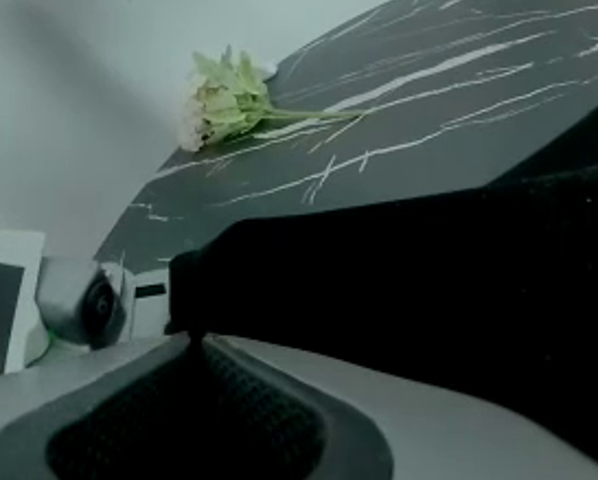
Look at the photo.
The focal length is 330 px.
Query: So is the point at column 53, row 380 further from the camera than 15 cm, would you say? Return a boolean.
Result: False
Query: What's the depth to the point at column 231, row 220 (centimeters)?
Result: 30.2 cm
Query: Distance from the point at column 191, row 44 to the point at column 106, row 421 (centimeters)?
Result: 50.3 cm
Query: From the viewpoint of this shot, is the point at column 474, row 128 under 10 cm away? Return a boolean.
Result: False
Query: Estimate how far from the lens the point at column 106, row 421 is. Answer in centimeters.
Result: 6.6 cm
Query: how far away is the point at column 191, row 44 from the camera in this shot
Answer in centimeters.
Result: 42.3 cm
